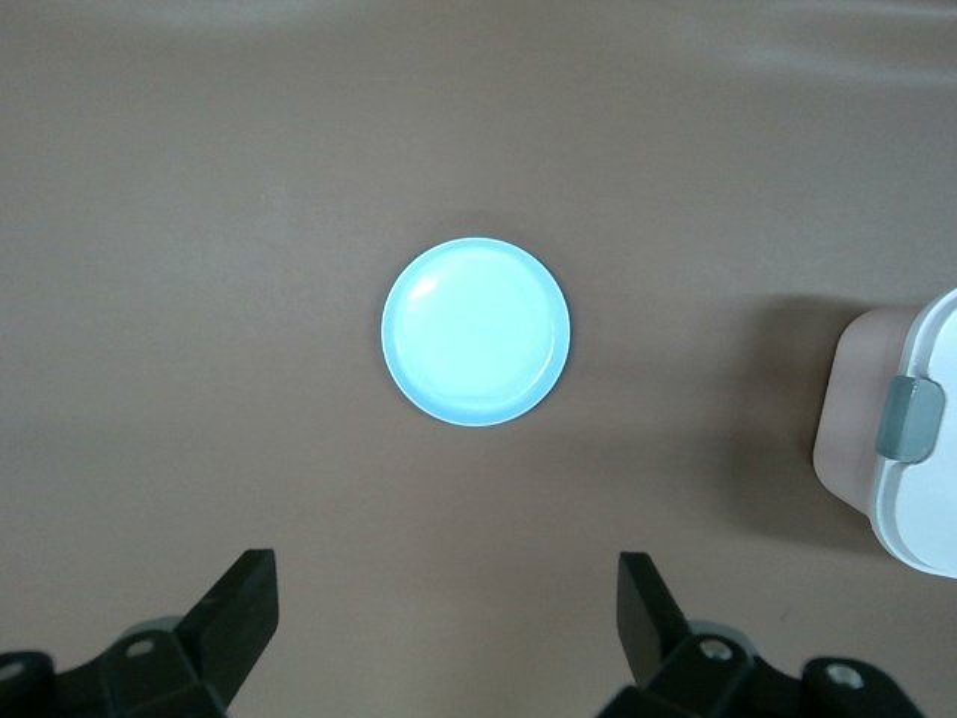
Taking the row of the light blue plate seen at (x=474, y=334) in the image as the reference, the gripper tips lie below it.
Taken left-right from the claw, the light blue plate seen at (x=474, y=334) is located 0.1 cm right.
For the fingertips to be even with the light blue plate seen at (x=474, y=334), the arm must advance 42.7 cm.
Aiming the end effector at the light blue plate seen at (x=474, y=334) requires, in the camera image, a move up.
